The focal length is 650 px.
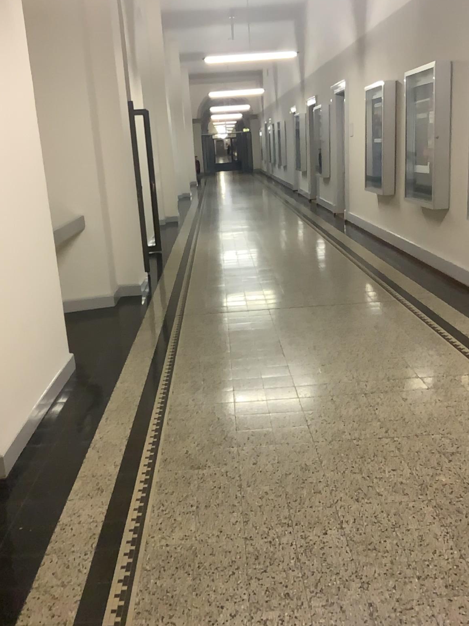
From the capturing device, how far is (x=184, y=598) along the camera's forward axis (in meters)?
2.28

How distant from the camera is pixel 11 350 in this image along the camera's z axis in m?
3.47

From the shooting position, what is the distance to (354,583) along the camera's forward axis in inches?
91.3

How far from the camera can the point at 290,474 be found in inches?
121

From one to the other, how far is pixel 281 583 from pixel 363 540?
0.40m

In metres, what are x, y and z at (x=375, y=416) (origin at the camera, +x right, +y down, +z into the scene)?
(0.78, 0.58, 3.63)

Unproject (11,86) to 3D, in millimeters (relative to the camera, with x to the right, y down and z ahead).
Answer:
(-1292, -1313, 3694)

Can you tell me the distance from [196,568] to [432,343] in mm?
2911

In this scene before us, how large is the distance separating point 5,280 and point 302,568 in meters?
2.11

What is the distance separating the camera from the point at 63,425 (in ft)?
12.3

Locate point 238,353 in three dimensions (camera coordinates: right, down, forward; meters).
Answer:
(0.03, 0.30, 4.85)

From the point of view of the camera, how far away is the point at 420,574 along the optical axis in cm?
235

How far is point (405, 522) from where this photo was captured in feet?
8.68

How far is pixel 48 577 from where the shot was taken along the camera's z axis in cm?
243

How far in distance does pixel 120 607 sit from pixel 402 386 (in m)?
2.35

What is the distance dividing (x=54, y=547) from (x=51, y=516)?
0.24m

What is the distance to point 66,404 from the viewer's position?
4.08m
